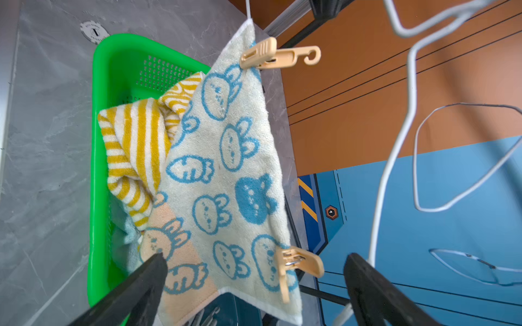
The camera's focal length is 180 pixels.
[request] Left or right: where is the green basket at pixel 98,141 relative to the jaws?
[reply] left
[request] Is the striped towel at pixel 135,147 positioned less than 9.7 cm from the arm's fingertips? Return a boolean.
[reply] false
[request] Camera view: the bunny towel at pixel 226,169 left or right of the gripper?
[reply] left
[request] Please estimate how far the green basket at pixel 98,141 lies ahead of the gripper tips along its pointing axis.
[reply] 13.6 cm
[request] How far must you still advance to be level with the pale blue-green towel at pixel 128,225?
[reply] 13.8 cm
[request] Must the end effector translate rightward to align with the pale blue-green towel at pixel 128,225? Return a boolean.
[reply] false
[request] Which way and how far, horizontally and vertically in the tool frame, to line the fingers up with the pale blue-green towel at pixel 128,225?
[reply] 19.1 cm left and 11.7 cm down
